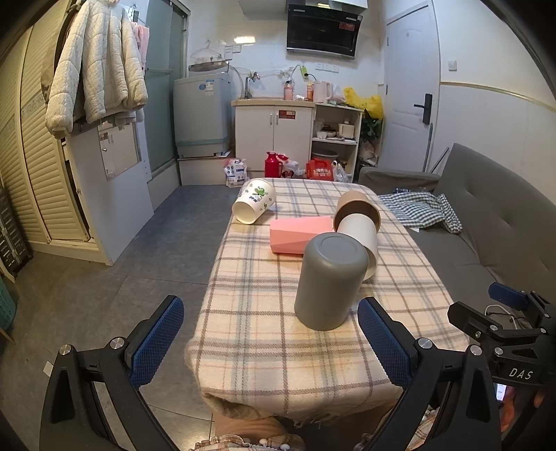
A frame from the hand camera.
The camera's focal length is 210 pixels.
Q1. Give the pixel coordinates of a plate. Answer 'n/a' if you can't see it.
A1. n/a

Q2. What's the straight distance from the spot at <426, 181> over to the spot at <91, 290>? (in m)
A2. 2.024 metres

